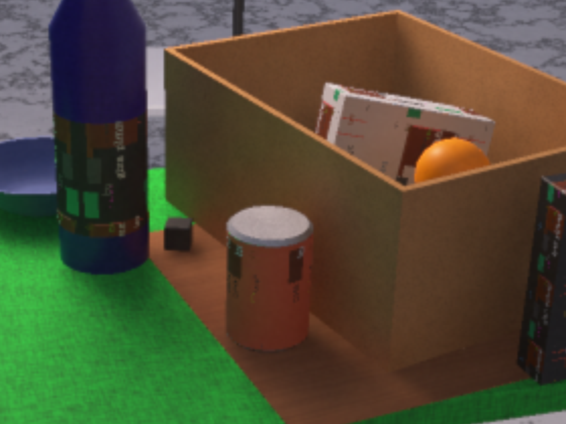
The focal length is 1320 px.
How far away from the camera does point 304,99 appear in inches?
57.73

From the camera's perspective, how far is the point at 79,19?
1.168 m

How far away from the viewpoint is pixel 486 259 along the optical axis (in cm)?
113.5

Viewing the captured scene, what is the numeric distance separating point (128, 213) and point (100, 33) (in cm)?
17.8

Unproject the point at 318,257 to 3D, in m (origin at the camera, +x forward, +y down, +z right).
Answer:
(1.179, 0.041, 0.032)

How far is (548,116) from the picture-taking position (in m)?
1.318

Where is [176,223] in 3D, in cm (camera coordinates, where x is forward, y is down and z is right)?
(131.4, 1.1, -10.6)

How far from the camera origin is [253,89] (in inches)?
56.04

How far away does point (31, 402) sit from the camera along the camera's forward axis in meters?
1.064

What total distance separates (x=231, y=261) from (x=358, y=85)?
44.1 cm

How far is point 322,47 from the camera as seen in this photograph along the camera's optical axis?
1453mm

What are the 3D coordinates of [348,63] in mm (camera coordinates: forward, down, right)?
(1481, -166, 73)

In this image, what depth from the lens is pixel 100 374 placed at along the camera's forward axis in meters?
1.105

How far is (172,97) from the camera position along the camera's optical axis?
1357 mm
